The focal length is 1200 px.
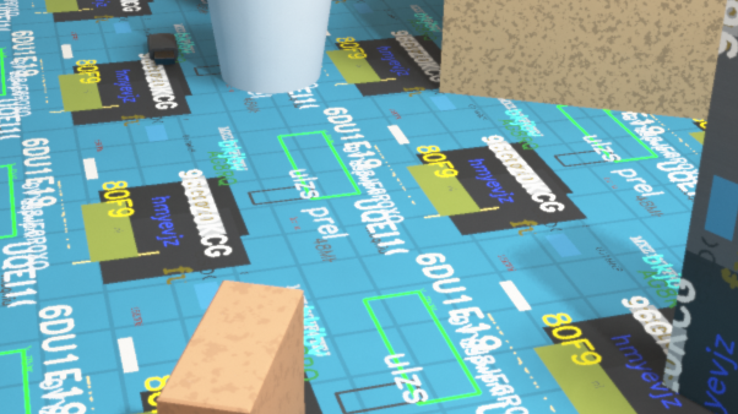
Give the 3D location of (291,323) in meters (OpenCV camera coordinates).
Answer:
(-0.024, 0.036, 0.368)

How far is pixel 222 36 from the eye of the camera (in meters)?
0.690

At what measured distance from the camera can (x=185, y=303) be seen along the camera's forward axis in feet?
1.665

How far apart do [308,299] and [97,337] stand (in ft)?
0.291

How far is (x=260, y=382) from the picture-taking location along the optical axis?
1.110ft

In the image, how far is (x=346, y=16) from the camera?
816 mm

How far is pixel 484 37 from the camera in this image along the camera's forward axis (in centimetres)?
68.4

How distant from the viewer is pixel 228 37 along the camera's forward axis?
68.6 cm

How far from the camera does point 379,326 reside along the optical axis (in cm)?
49.6

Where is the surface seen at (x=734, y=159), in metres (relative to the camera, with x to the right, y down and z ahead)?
(0.124, -0.016, 0.406)

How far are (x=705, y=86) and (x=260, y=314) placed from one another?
0.389 m

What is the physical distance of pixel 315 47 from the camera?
698mm

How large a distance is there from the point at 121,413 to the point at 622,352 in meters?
0.197

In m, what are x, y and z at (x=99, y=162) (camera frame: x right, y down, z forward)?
(-0.139, -0.023, 0.619)

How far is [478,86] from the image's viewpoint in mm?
700
